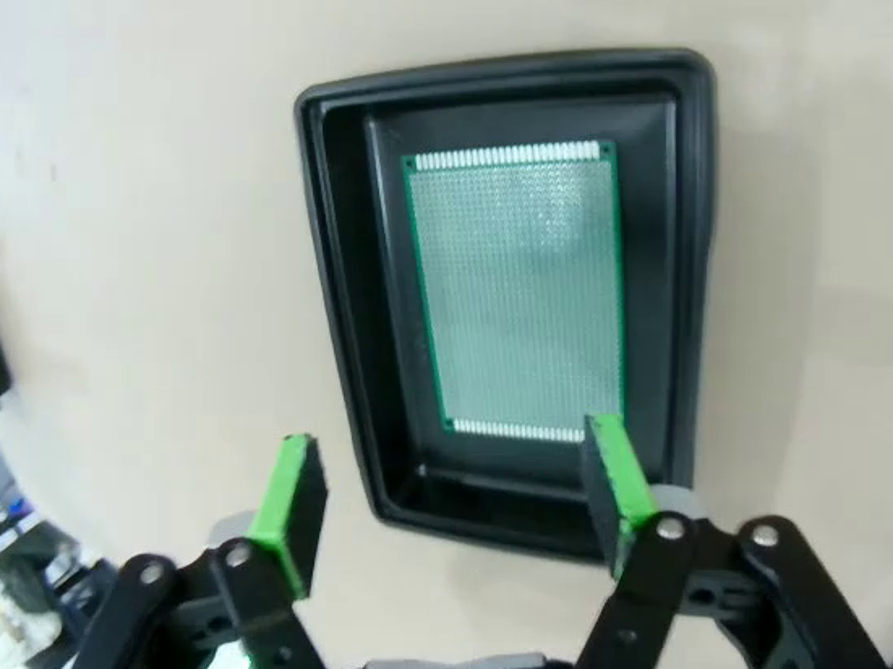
Query: How wide is the perforated green board, for grasping purposes?
Result: 3.1 inches
Query: what depth is the perforated green board at
Result: 8.2 inches
